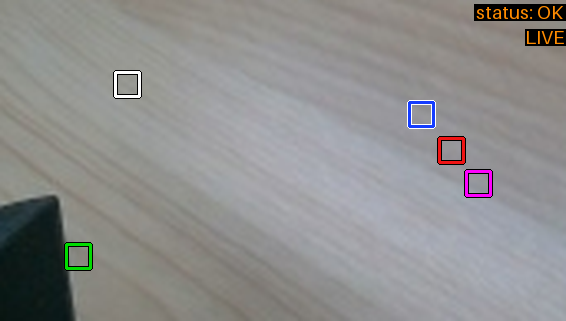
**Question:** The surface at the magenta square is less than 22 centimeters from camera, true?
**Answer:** yes

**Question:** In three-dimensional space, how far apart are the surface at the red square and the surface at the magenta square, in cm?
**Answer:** 0.8 centimeters

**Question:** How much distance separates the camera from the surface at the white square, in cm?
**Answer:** 13.8 centimeters

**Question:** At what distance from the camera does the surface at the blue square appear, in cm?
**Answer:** 12.8 centimeters

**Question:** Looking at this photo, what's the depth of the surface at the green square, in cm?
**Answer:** 12.6 centimeters

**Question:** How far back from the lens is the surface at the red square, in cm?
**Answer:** 12.5 centimeters

